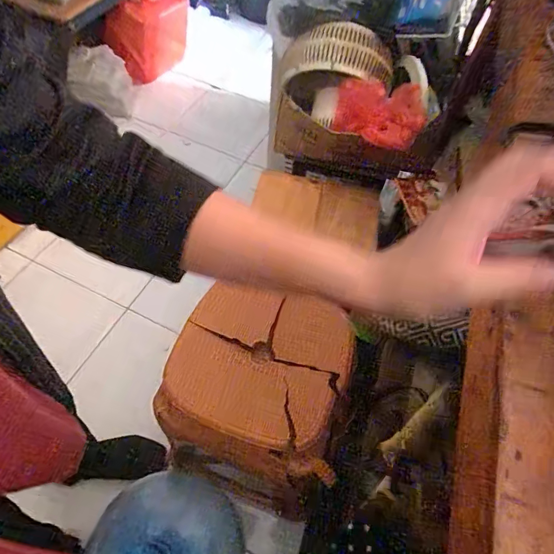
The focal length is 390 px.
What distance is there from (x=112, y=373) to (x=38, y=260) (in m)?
0.454

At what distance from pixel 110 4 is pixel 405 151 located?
146.8cm

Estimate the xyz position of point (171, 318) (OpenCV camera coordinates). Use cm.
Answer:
(-34.1, 13.3, 125.8)

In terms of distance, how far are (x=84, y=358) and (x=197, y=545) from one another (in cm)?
75.8

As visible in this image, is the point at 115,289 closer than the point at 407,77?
No

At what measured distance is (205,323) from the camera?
67.1 centimetres

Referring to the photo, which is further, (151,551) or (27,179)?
(151,551)

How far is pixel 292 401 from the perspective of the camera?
2.094 ft

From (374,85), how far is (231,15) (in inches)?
69.63

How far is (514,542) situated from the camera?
0.224 meters

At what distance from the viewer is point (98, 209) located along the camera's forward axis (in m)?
0.297

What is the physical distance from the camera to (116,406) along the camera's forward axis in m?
1.185

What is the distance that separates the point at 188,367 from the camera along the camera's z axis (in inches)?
25.87

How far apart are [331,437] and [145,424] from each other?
74.9 cm

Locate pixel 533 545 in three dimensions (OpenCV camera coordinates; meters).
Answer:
(0.148, 0.155, 0.224)

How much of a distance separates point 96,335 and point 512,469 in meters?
1.254

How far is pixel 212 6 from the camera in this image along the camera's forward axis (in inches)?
85.84

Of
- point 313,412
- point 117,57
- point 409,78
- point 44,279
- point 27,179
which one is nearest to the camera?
point 27,179

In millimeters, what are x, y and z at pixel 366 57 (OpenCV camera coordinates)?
(174, -429, 758)

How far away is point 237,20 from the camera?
2189mm

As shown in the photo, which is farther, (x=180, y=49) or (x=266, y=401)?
(x=180, y=49)

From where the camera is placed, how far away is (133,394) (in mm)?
1202

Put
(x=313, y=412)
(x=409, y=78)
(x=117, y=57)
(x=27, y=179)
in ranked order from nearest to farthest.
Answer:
(x=27, y=179)
(x=313, y=412)
(x=409, y=78)
(x=117, y=57)
